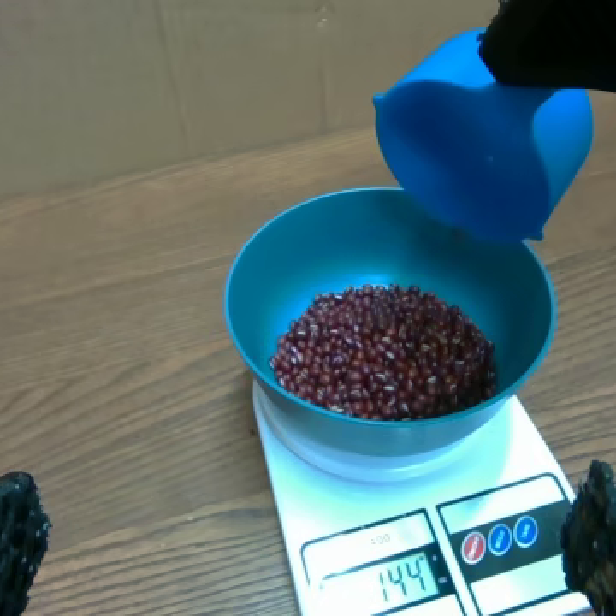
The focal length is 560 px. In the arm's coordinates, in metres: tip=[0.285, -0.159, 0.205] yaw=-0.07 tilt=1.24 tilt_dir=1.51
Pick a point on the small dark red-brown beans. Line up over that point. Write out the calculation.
Small dark red-brown beans: pixel (385, 349)
Going straight down, the gripper lands: below the image
Error right in the image ≈ 0.037 m
Error up in the image ≈ 0.163 m
Image right, in the arm's axes = (cos(yaw), sin(yaw)) = (cos(-0.07), sin(-0.07)) = (0.998, -0.070)
Image up, in the arm's axes = (-sin(yaw), cos(yaw)) = (0.070, 0.998)
Move = error right × image right + error up × image up = 0.037 × (0.998, -0.070) + 0.163 × (0.070, 0.998) = (0.048, 0.160) m
Target = tip + move = (0.285, -0.159) + (0.048, 0.160) = (0.333, 0.001) m
Length of the move = √(0.048² + 0.160²) = 0.167 m
Already lined up (within 0.02 m)? 0.167 ≥ 0.02, so no
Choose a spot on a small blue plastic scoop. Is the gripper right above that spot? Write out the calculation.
Small blue plastic scoop: pixel (478, 139)
Going straight down, the gripper lands: below the image
Error right in the image ≈ 0.065 m
Error up in the image ≈ 0.161 m
Image right, in the arm's axes = (cos(yaw), sin(yaw)) = (cos(-0.07), sin(-0.07)) = (0.998, -0.070)
Image up, in the arm's axes = (-sin(yaw), cos(yaw)) = (0.070, 0.998)
Move = error right × image right + error up × image up = 0.065 × (0.998, -0.070) + 0.161 × (0.070, 0.998) = (0.076, 0.156) m
Target = tip + move = (0.285, -0.159) + (0.076, 0.156) = (0.361, -0.003) m
Length of the move = √(0.076² + 0.156²) = 0.174 m
Lined up (within 0.02 m)? 0.174 ≥ 0.02, so no
